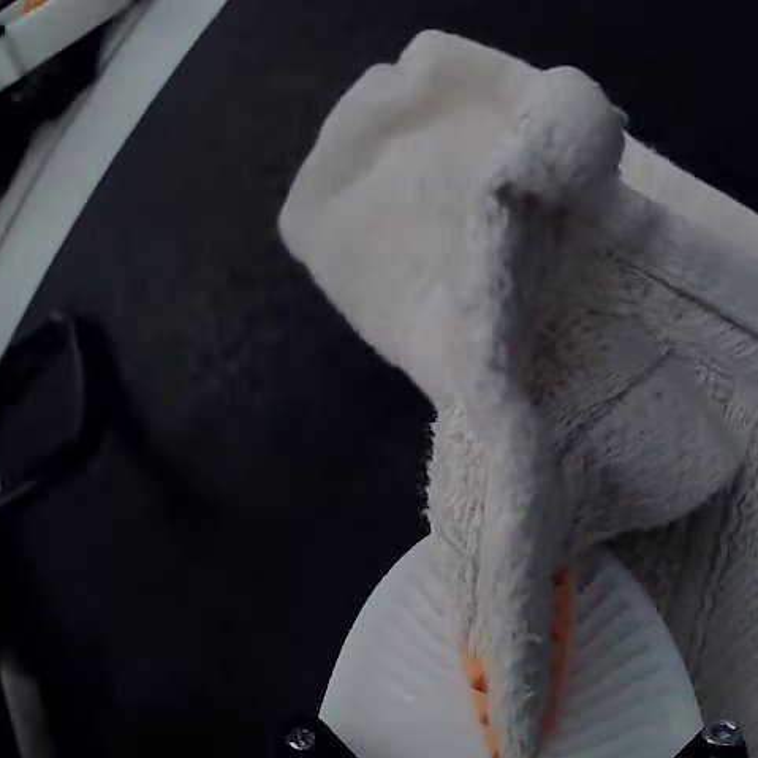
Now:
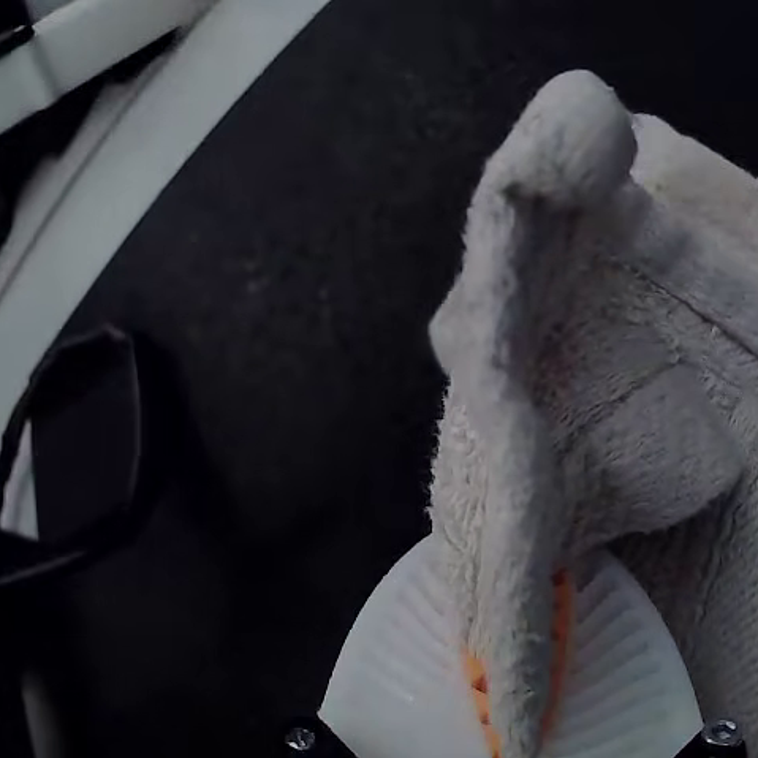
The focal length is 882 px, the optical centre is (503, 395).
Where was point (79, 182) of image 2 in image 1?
[21, 214]
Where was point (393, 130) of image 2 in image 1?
[267, 105]
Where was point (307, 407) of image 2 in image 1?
[209, 336]
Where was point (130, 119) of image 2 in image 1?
[60, 150]
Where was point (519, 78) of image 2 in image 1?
[361, 42]
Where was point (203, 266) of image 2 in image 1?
[125, 249]
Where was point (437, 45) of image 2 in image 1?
[300, 31]
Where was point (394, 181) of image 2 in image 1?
[269, 143]
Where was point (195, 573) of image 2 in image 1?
[129, 500]
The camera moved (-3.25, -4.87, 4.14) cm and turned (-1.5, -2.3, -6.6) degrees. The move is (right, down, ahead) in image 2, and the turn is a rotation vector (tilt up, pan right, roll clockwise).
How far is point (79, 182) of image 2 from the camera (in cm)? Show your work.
Same point in image 1: (21, 214)
Lens distortion: too large to triangulate
Estimated depth ≈ 59.0 cm
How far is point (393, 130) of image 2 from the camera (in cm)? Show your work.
Same point in image 1: (267, 105)
Lens distortion: too large to triangulate
Estimated depth ≈ 31.4 cm
